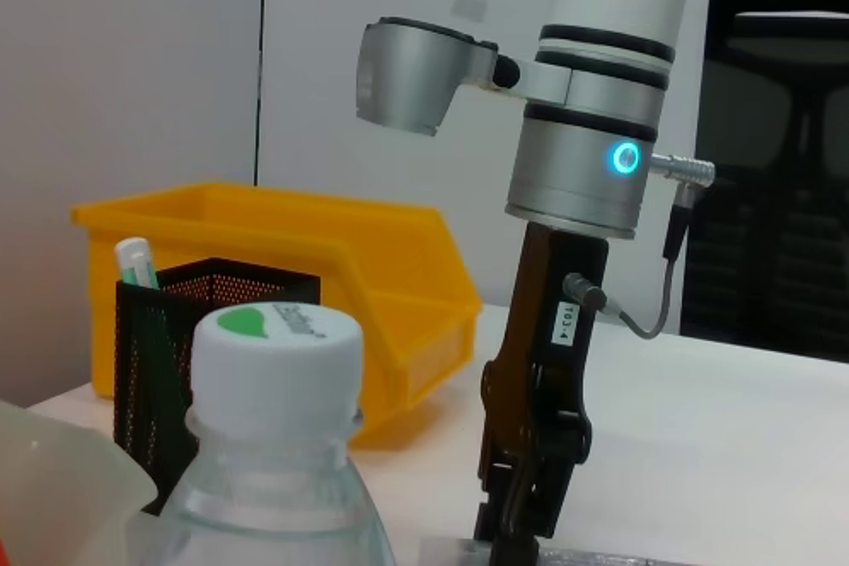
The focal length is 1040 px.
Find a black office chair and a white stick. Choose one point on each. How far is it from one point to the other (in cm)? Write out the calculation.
Black office chair: at (820, 191), depth ≈ 168.3 cm
White stick: at (135, 261), depth ≈ 49.2 cm
Gap across the image ≈ 77.4 cm
Depth gap = 168.3 - 49.2 = 119.1 cm
Straight-line distance = sqrt(gap across the image^2 + depth gap^2) = sqrt(77.4^2 + 119.1^2) = 142.0 cm
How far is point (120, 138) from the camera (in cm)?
76.2
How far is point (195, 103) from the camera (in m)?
0.856
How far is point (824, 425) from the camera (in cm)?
65.8
